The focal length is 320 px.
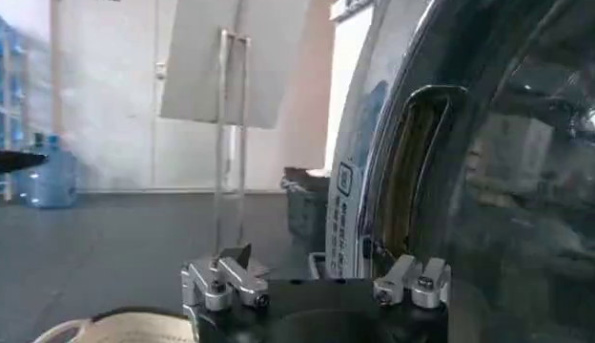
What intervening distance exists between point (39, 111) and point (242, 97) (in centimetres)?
214.8

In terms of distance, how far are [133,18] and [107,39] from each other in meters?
0.279

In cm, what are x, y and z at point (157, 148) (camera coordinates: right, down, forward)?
(-124.6, -20.3, 281.6)

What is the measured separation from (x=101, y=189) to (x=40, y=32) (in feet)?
4.193

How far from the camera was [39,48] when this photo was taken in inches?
95.07

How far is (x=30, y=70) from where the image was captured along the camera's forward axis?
7.907 ft

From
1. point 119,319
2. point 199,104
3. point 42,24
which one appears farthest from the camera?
point 42,24

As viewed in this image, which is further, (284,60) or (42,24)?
(42,24)

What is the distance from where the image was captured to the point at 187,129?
2.883 m

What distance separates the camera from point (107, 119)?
8.676ft

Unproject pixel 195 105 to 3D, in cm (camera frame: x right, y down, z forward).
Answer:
(-38.8, -25.1, 120.9)

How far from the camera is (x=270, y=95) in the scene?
1384mm

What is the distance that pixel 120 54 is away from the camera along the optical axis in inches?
103.33

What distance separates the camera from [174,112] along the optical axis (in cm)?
117.3

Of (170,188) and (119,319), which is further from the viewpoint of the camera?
(170,188)

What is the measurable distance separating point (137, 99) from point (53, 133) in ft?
2.251

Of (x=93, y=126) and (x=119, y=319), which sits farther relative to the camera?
(x=93, y=126)

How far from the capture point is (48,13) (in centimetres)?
241.0

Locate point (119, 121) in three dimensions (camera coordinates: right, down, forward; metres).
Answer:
(-1.513, -0.421, 2.681)

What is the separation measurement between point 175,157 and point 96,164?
0.635 meters

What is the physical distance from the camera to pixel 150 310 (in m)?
0.627

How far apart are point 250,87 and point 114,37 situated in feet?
6.501

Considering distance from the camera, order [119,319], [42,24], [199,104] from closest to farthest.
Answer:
[119,319]
[199,104]
[42,24]
